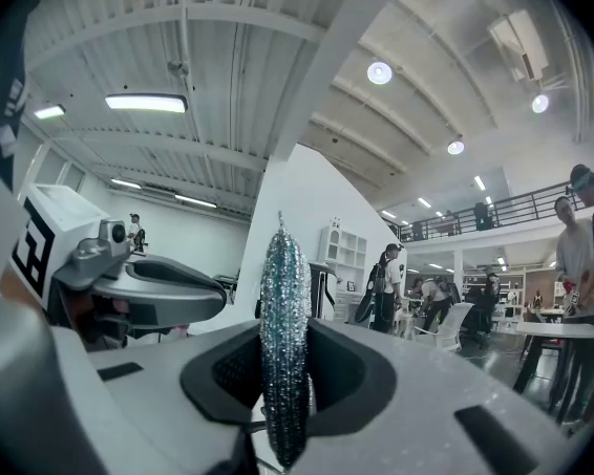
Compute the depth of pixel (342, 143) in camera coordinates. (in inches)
Around 199.9 in.

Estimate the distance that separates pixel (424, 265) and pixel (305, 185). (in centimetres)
About 543.3 cm.

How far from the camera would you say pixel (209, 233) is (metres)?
The depth is 4.446 m.

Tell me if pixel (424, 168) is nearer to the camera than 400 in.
Yes

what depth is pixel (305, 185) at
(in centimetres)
Estimated at 301.0 cm.

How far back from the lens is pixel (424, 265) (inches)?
It's roughly 195.6 in from the lens.

